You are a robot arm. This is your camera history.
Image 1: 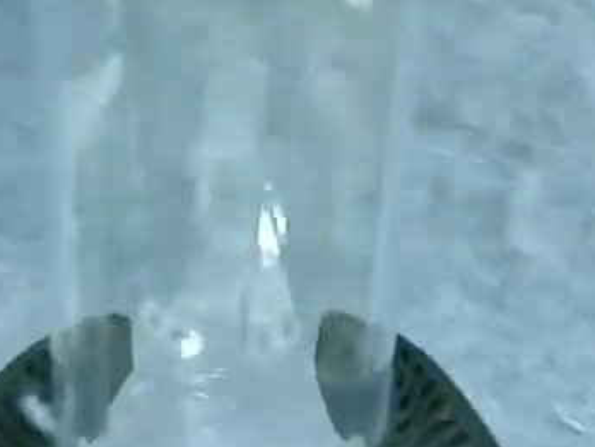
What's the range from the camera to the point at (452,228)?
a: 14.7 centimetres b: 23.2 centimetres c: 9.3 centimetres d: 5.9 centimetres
b: 23.2 centimetres
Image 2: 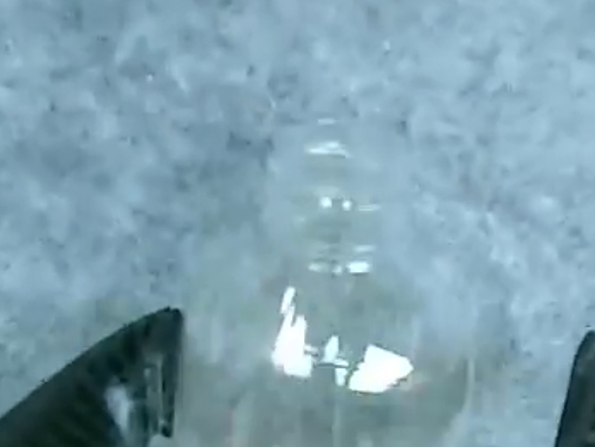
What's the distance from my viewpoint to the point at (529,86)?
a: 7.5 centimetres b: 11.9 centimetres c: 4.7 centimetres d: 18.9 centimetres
b: 11.9 centimetres
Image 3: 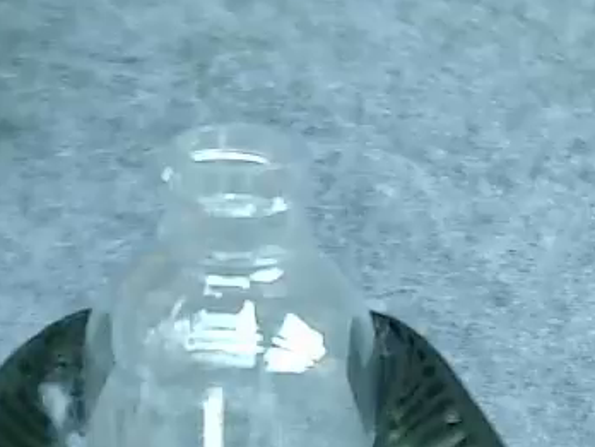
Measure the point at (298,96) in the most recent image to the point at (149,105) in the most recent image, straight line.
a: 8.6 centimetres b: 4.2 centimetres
b: 4.2 centimetres
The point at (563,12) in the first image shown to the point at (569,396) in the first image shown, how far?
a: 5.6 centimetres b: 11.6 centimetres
b: 11.6 centimetres
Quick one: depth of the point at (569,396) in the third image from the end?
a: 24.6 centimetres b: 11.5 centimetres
a: 24.6 centimetres
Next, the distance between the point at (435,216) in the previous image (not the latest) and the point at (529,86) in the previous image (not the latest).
2.5 centimetres.
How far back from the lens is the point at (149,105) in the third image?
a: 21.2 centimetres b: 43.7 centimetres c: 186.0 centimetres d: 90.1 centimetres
a: 21.2 centimetres
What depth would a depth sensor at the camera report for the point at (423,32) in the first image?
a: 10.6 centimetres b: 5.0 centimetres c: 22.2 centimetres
c: 22.2 centimetres
